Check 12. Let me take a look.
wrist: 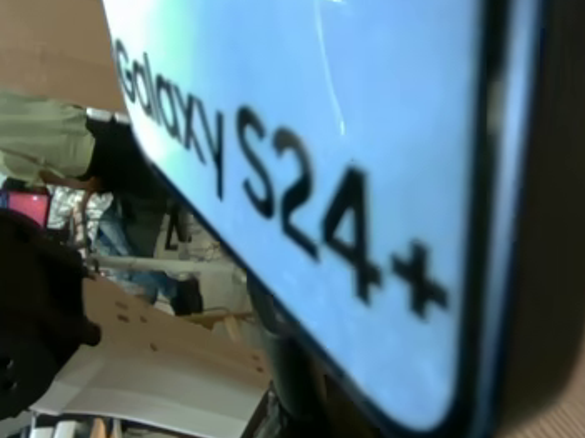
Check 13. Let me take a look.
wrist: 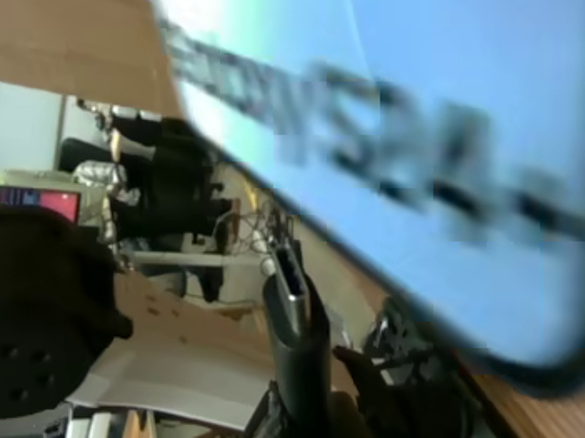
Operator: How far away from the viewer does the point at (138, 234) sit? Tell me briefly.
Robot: It's about 3.7 m away.
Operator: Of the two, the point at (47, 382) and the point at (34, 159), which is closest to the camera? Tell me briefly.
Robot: the point at (47, 382)
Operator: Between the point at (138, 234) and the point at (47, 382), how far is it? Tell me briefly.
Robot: 3.5 m
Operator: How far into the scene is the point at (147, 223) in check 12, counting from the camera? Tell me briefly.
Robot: It's roughly 3.5 m from the lens.
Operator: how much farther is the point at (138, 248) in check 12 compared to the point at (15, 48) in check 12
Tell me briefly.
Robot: About 2.7 m.
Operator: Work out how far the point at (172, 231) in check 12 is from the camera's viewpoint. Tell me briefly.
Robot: Its depth is about 3.6 m.
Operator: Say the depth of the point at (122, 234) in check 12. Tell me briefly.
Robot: Estimated at 3.5 m.
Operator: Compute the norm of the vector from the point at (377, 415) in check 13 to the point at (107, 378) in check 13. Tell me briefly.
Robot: It's about 0.2 m.
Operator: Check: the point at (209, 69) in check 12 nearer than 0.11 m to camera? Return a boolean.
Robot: true
